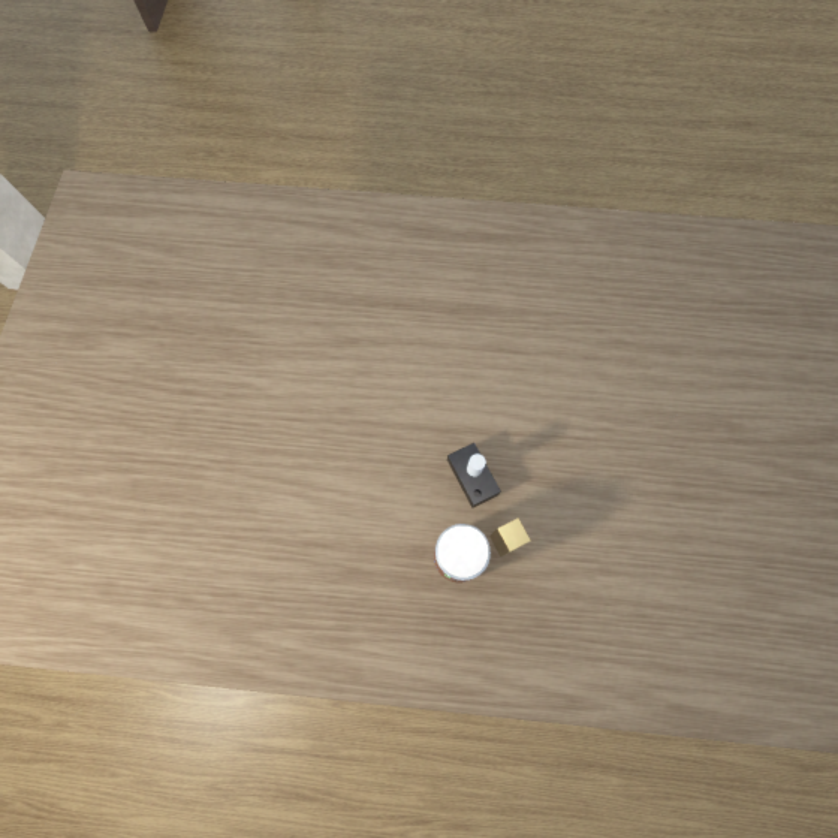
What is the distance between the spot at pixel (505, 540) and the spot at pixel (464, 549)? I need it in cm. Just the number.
6
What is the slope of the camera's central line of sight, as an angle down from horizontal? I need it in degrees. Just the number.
71
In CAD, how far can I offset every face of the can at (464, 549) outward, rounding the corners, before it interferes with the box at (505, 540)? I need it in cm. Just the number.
2
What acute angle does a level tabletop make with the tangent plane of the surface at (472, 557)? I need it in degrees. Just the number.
0
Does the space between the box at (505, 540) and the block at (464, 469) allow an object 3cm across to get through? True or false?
true
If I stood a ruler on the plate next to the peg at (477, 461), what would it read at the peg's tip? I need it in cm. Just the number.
5
